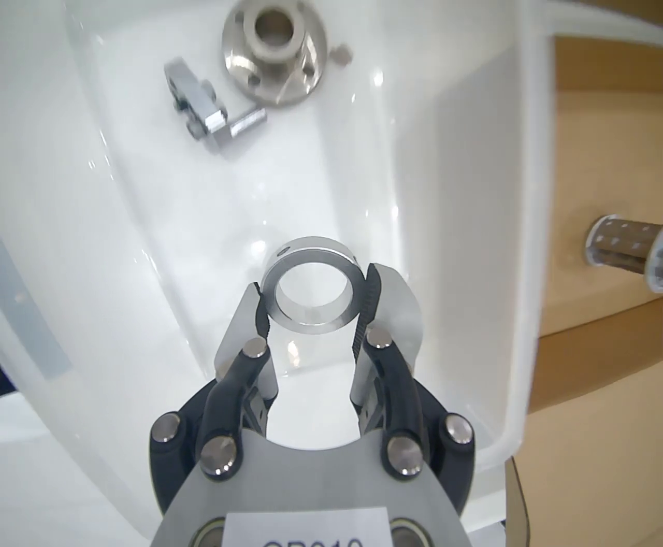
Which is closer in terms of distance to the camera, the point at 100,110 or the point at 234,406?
the point at 234,406

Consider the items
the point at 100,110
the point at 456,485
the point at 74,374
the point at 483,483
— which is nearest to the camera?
the point at 456,485

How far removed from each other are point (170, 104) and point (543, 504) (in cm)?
37.5

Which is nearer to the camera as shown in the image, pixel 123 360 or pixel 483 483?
pixel 123 360

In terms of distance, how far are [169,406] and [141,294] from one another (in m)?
0.095

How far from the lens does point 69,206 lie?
0.144 m

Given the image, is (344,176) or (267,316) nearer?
(267,316)

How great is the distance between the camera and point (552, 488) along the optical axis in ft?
0.551

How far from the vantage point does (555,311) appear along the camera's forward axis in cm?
21.7

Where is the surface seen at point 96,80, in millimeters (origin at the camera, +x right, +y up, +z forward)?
(-131, 108, 127)

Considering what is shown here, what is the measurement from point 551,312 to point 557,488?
0.457 feet

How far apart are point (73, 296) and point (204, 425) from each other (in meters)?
0.170

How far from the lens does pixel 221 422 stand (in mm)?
63

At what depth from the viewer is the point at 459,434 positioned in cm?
6.7

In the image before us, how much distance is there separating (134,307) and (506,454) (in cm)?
27.2

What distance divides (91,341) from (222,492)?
7.33 inches

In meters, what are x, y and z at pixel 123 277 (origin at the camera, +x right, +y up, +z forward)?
(-0.136, -0.006, 0.162)

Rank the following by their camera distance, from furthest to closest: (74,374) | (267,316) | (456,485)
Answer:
(74,374) → (267,316) → (456,485)

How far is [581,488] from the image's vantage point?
0.172 m

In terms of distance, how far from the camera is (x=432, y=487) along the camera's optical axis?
0.053 m

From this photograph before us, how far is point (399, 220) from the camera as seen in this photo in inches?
6.85

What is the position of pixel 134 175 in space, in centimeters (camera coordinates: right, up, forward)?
(-11.7, 5.7, 14.6)

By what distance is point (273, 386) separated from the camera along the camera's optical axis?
0.090 metres
